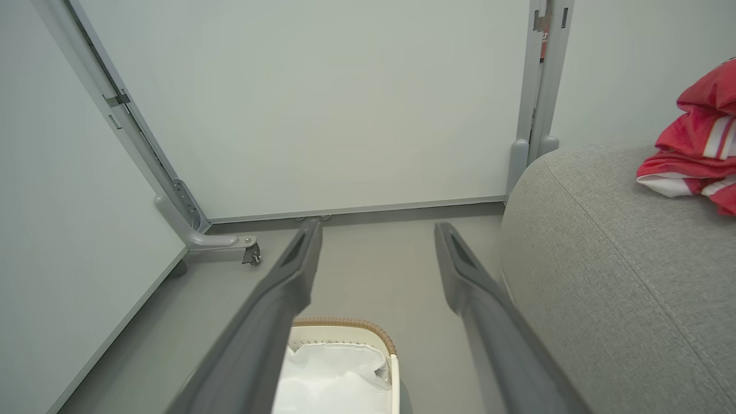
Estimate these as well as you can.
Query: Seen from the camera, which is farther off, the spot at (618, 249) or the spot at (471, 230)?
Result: The spot at (471, 230) is the more distant one.
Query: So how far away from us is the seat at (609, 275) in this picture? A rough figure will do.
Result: About 26 cm.
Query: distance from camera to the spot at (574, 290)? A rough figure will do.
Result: 29 cm from the camera.
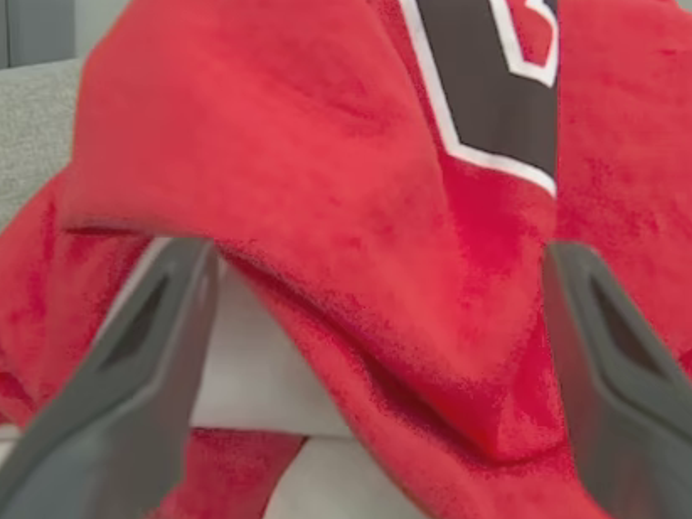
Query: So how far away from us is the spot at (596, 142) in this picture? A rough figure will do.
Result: About 15 cm.
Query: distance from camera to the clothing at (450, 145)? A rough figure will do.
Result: 13 cm from the camera.
